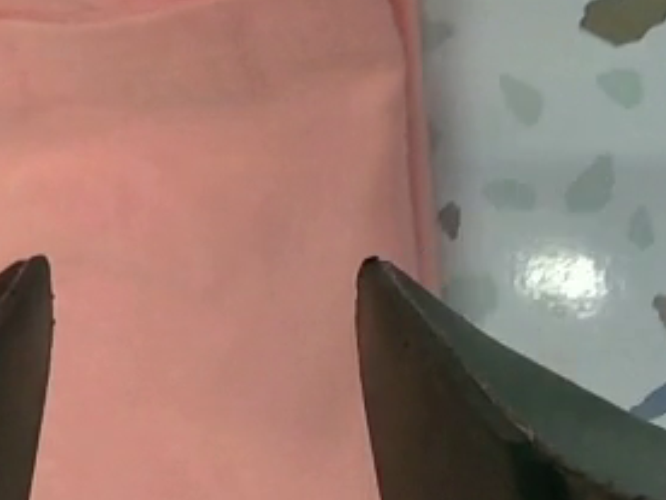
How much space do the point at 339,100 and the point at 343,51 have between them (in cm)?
1.2

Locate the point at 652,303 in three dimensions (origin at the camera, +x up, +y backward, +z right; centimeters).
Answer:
(-1.1, -21.6, 6.8)

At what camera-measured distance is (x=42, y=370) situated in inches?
5.37

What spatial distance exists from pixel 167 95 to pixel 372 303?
0.371 feet

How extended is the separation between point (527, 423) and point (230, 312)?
0.166 meters

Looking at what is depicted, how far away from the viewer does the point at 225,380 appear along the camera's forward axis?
255 mm

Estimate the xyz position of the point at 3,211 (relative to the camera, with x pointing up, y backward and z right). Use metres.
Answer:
(0.011, -0.262, -0.094)

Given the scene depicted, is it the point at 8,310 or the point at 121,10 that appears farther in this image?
the point at 121,10

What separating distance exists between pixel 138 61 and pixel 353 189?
6.1 cm

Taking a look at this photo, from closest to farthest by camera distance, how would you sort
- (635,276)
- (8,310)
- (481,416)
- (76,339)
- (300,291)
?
(481,416) < (8,310) < (635,276) < (300,291) < (76,339)

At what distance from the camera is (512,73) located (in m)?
0.209

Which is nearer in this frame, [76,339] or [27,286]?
[27,286]

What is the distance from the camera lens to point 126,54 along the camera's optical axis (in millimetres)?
226

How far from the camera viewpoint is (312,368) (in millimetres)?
245

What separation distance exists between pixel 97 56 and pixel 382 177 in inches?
3.00

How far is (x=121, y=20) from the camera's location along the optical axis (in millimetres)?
219

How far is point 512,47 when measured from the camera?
20.7cm

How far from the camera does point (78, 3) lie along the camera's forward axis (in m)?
0.232

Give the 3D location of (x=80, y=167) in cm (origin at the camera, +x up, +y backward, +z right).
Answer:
(2.2, -24.9, -6.8)

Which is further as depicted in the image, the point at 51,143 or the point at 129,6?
the point at 51,143

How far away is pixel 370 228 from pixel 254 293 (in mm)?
37

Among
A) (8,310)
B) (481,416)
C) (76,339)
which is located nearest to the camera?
(481,416)

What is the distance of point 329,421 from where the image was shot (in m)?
0.248
